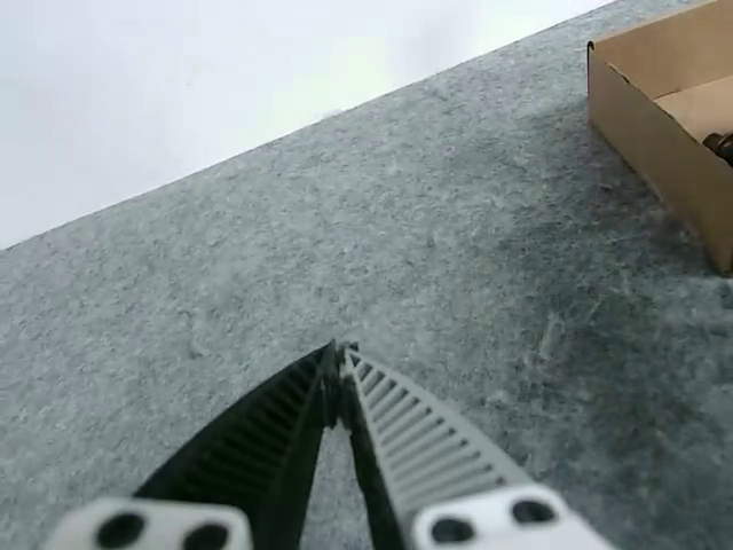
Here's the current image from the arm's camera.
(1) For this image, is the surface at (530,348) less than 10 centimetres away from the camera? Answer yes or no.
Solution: No
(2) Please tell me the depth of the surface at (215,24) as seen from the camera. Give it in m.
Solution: It's roughly 0.380 metres from the lens.
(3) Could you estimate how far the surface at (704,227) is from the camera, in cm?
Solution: Around 22.3 centimetres.
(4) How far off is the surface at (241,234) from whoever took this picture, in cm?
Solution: About 35.5 centimetres from the camera.
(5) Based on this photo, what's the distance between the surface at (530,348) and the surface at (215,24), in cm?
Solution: Close to 32.3 centimetres.
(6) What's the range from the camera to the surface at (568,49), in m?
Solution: Roughly 0.394 metres.
